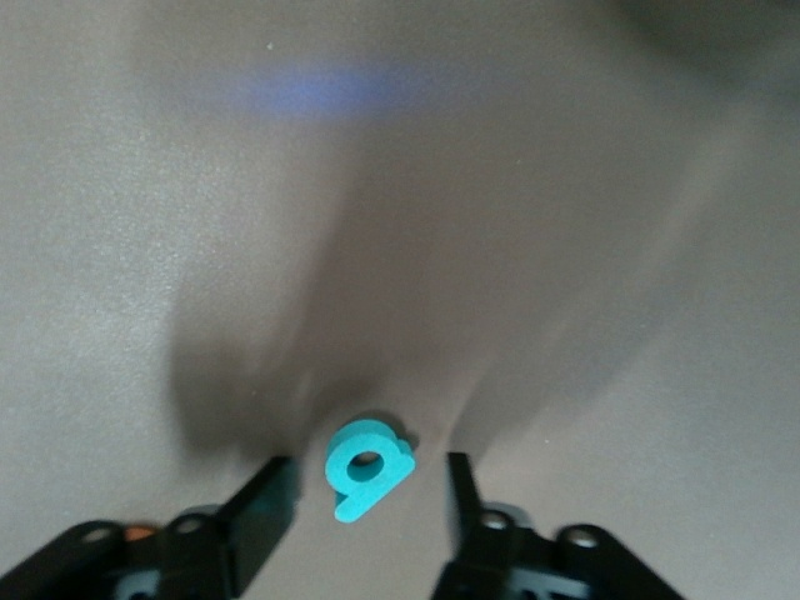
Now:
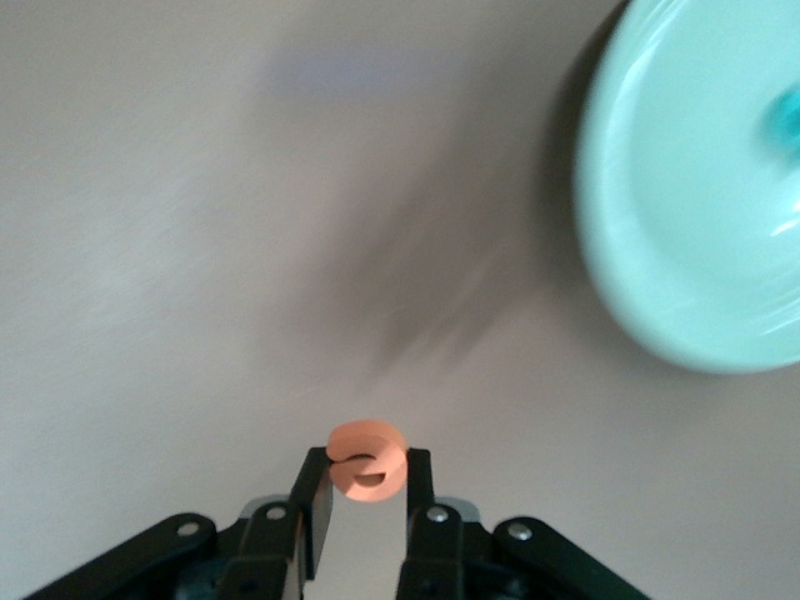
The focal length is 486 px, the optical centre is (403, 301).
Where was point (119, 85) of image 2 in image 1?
out of view
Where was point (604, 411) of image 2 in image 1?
[703, 201]
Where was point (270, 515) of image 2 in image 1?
on the gripper
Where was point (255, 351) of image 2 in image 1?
[42, 188]
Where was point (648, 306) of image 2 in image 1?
out of view
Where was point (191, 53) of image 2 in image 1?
out of view
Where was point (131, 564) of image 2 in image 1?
on the gripper
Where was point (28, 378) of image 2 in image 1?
out of view
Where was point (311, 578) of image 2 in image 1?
on the gripper
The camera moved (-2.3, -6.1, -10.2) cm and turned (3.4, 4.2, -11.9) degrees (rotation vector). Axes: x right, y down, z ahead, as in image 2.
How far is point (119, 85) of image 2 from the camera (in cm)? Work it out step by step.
Same point in image 1: out of view, so can't triangulate
Estimated depth: about 17.2 cm
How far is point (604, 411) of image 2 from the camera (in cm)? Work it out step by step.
Same point in image 1: (703, 201)
Lens distortion: small
With the camera's turn undone = (703, 201) rotated by (-3.4, -4.2, 11.9) degrees = (665, 291)
Parallax in y = 291 - 411 = -120 px
Pixels from centre = 291 - 301 = -10 px
Depth = (focal length * move down - pixels from centre * move ahead) / parallax = (486 * (-6.1) - (-10) * (-10.2)) / (-120) = (-2964.6 - 102) / (-120) = -3066.6 / (-120) = 25.6 cm
